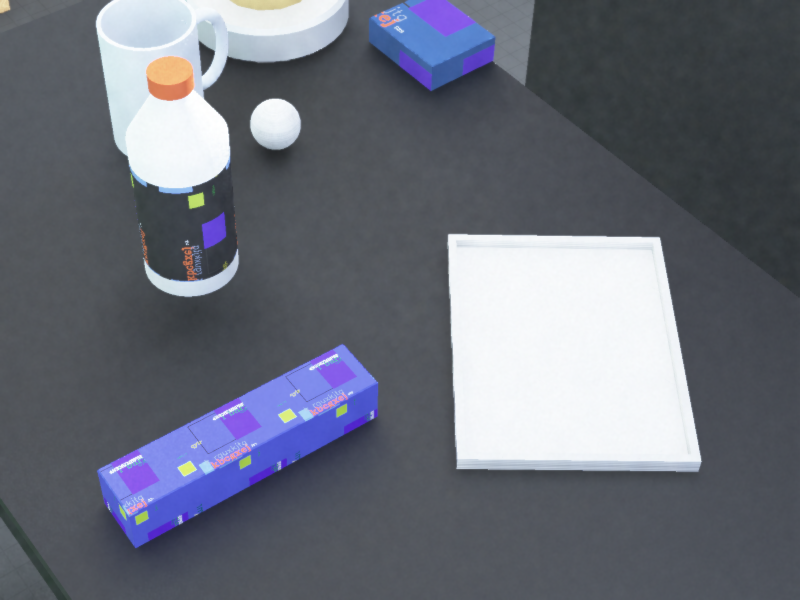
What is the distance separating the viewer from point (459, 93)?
118.5cm

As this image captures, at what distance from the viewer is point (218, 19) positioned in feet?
3.64

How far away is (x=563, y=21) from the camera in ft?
5.48

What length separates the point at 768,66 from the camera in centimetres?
143.5

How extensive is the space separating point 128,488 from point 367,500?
151 millimetres

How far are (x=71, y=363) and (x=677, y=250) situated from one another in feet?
1.48

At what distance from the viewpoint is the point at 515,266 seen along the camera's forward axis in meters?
1.04

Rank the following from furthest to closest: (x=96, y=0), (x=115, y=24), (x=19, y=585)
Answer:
1. (x=19, y=585)
2. (x=96, y=0)
3. (x=115, y=24)

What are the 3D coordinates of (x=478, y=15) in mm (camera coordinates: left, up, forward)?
(-156, 567, 2816)

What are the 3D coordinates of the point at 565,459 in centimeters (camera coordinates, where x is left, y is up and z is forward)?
(-10.7, -10.3, 91.6)

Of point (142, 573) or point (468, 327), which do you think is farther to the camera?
point (468, 327)

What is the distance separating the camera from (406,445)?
0.93m

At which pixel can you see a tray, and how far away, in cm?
(566, 355), 98.7 cm

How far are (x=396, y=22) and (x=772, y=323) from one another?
0.42 m

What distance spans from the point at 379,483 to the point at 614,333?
0.21 meters

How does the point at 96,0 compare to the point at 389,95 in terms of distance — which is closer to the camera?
the point at 389,95

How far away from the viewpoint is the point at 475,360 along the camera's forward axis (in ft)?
3.22

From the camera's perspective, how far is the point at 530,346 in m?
0.99
